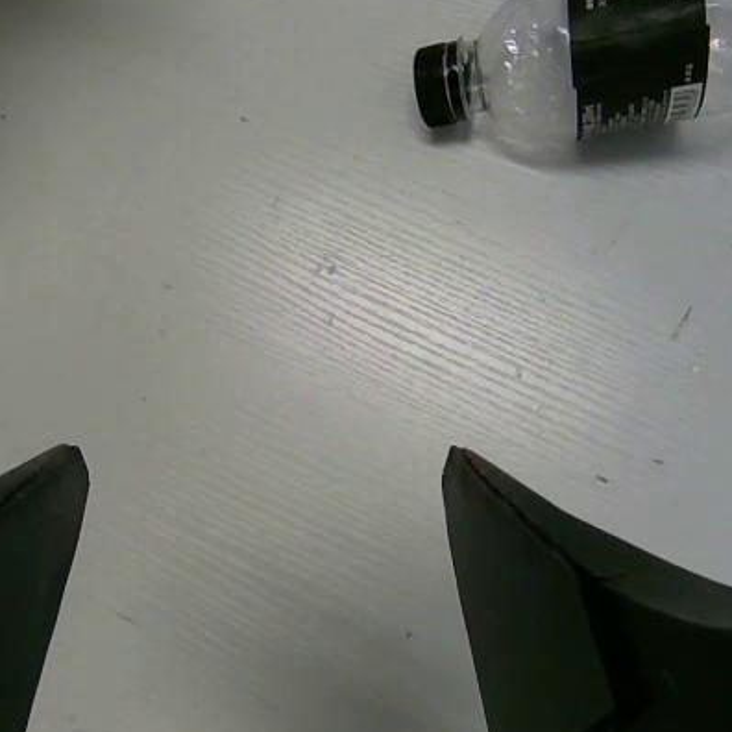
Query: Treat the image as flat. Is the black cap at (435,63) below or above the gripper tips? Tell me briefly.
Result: The black cap at (435,63) appears above the gripper tips in the image.
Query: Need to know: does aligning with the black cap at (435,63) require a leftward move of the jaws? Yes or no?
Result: No
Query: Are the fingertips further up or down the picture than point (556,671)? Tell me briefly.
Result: The fingertips are further up in the picture.
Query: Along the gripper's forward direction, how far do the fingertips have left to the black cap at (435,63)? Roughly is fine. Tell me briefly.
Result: 8 inches from the fingertips.
